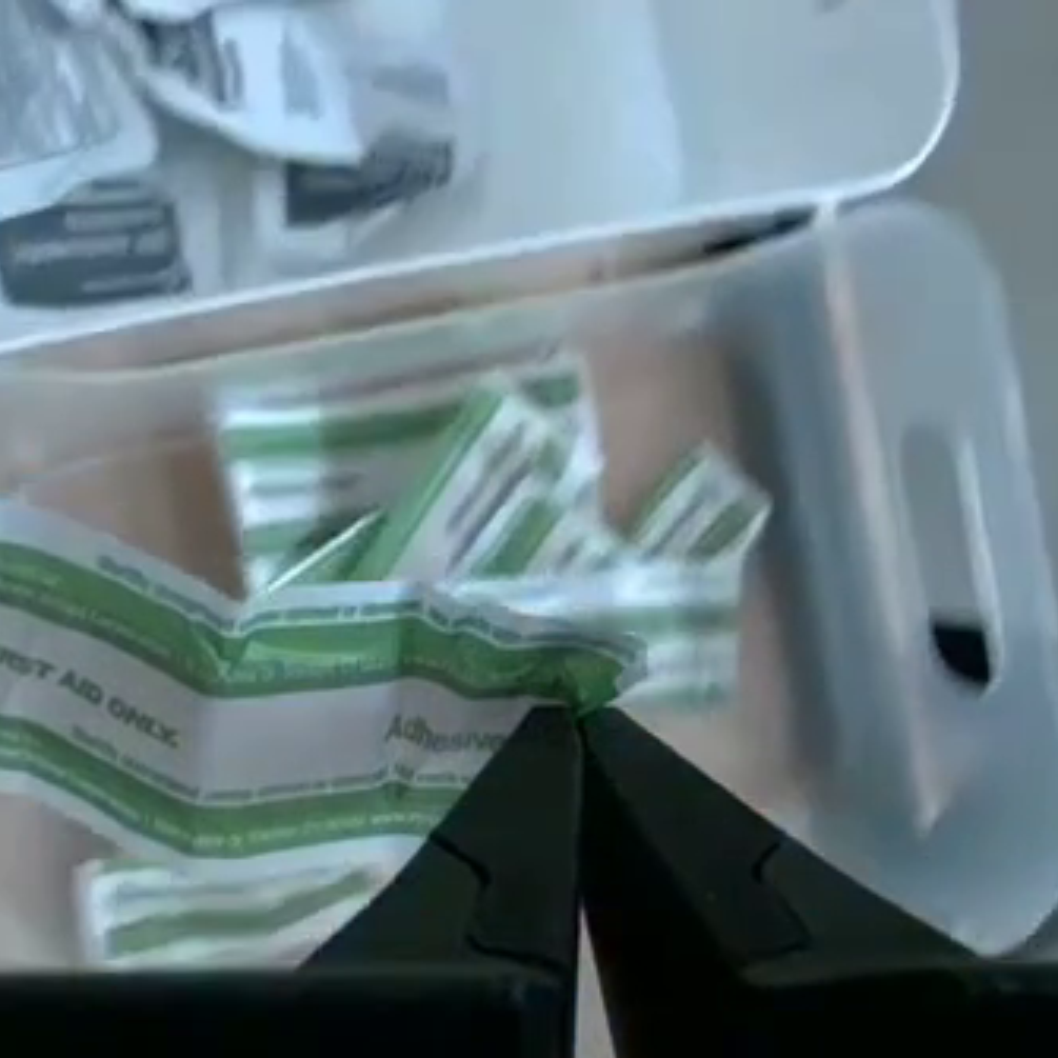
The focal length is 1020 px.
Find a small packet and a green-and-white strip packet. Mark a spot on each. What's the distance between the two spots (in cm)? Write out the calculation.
Small packet: at (241, 74), depth ~ 19.9 cm
Green-and-white strip packet: at (320, 453), depth ~ 21.5 cm
Difference across the image ~ 7.3 cm
Depth difference = 21.5 - 19.9 = 1.6 cm
Total distance = sqrt(difference across the image**2 + depth difference**2) = sqrt(7.3**2 + 1.6**2) = 7.5 cm
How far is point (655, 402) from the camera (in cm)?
24.3
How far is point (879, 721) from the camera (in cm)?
23.3
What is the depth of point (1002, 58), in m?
1.391
